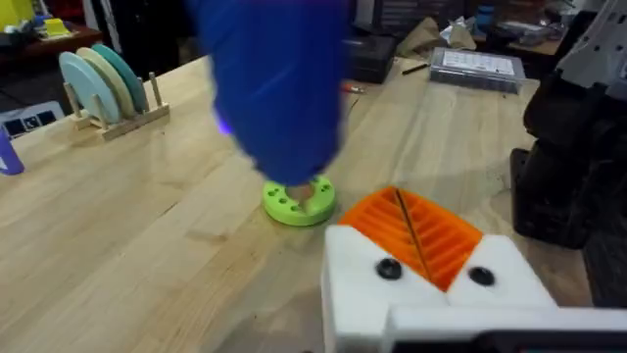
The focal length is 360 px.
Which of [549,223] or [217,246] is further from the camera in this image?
[549,223]

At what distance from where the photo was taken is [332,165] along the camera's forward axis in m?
0.515

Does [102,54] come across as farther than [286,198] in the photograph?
Yes

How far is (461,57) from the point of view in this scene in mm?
857

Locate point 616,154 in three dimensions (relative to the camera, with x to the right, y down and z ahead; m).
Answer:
(0.286, -0.024, 0.333)

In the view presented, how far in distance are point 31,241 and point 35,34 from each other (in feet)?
4.158

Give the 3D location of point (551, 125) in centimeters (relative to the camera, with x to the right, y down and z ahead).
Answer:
(24.9, -5.7, 37.0)

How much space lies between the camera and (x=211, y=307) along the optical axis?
1.054ft

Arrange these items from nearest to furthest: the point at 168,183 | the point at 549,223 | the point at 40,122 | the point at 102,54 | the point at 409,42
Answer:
the point at 549,223 < the point at 168,183 < the point at 102,54 < the point at 40,122 < the point at 409,42

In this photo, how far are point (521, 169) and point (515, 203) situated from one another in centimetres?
7.5

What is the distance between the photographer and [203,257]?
1.204 ft

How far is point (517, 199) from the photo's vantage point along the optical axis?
0.444 metres

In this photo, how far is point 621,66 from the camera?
1.033 ft

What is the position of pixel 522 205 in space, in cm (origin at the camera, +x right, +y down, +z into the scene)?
(25.8, 3.1, 43.5)

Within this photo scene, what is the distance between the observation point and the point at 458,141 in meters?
0.584

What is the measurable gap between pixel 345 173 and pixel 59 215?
353 millimetres

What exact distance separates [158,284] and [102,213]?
13.8 centimetres

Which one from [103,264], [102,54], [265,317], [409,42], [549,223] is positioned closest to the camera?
[265,317]

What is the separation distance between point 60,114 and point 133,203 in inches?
48.16

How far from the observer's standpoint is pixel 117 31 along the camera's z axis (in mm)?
2490

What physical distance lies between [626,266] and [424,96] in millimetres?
1230

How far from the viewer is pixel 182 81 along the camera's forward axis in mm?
743
